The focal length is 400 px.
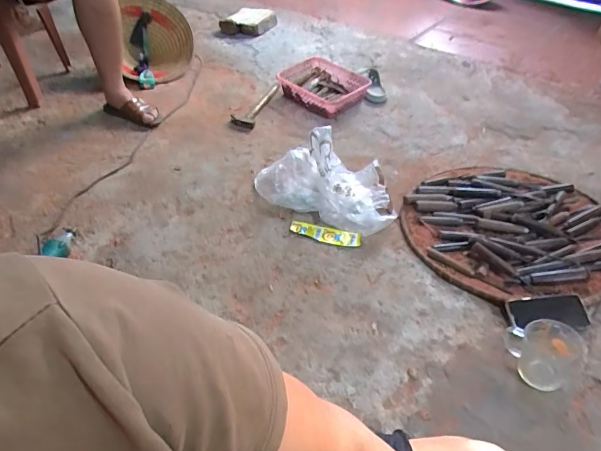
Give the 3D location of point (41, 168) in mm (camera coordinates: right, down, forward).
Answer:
(-693, -154, 1058)

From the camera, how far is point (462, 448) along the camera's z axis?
36.7cm

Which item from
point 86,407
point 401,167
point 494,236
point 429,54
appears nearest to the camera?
point 86,407

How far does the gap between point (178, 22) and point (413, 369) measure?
134.5 cm

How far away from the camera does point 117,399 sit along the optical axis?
0.141 m

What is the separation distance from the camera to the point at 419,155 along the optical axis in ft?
4.198

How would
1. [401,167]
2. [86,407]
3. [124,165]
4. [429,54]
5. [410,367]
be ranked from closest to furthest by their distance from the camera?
1. [86,407]
2. [410,367]
3. [124,165]
4. [401,167]
5. [429,54]

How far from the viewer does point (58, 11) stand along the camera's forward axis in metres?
1.461

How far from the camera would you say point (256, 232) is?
101.7 centimetres

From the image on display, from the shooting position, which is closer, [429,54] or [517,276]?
[517,276]

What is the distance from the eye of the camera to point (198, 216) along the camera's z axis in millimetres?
1045

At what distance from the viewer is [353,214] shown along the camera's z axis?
40.83 inches

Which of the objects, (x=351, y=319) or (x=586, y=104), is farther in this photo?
(x=586, y=104)

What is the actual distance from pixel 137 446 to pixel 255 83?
5.008ft

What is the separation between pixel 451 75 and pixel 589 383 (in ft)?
4.136

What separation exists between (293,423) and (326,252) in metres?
0.743

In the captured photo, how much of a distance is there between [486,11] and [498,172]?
1.356 meters

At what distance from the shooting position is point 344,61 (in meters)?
1.750

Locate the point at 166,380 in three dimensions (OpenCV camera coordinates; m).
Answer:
(-0.055, 0.063, 0.163)

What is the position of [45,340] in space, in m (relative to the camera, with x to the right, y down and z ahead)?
(-0.085, 0.038, 0.132)

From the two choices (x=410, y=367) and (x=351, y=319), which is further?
(x=351, y=319)

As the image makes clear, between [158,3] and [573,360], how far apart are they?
149.2 cm

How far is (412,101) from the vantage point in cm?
148.0
